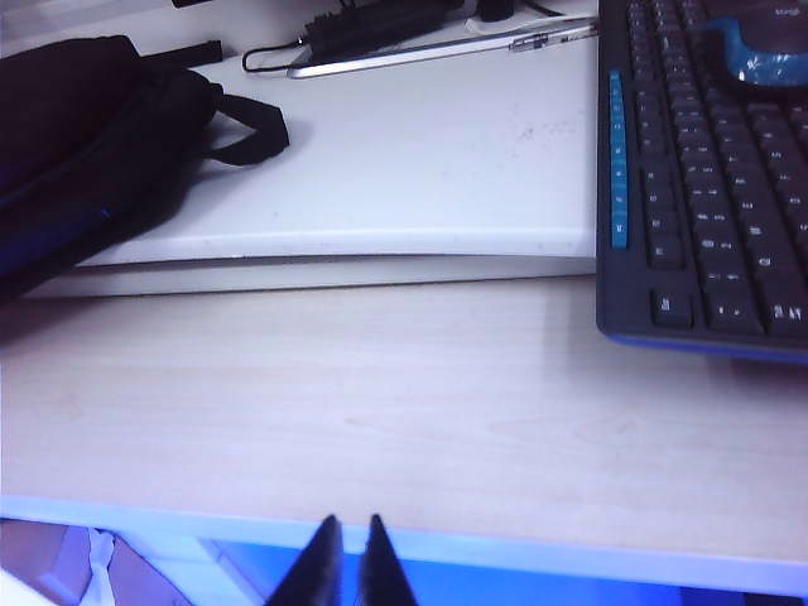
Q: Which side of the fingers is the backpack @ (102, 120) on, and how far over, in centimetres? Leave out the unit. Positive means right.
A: -21.5
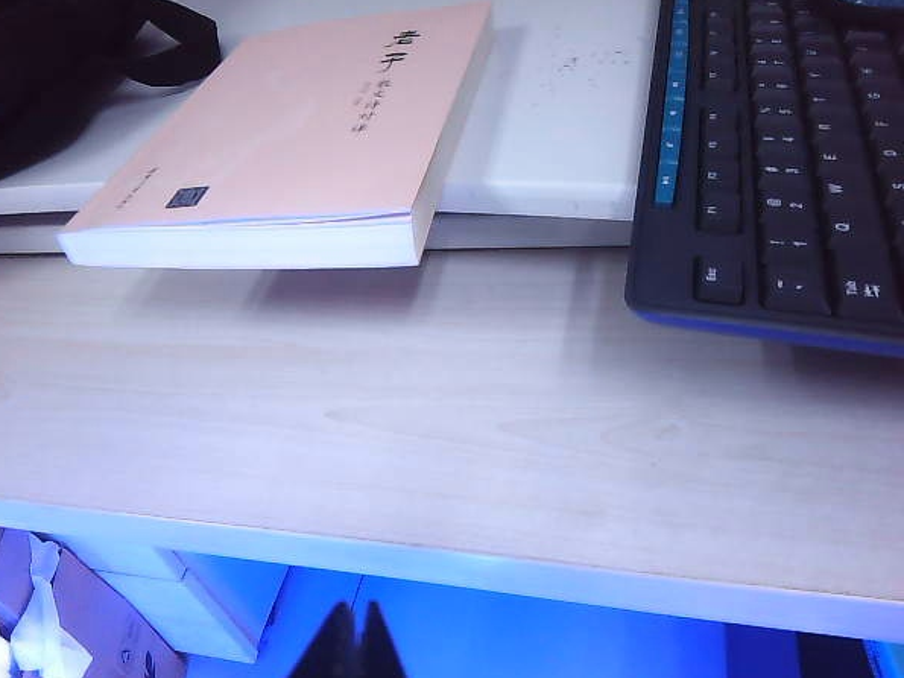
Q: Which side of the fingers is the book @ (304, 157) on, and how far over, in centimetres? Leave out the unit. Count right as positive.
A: -4.9
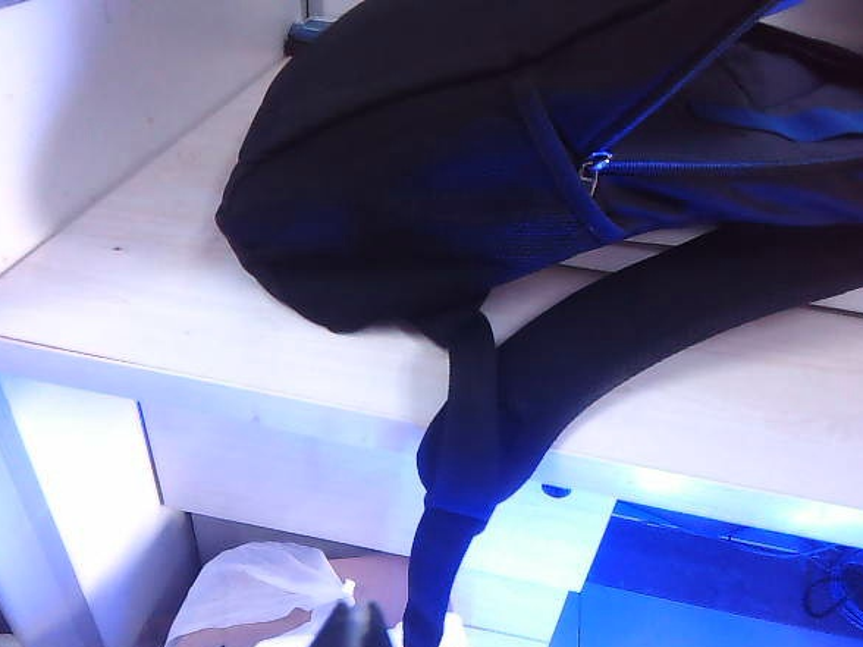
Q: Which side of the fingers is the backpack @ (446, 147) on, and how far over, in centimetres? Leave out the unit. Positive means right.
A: 1.7
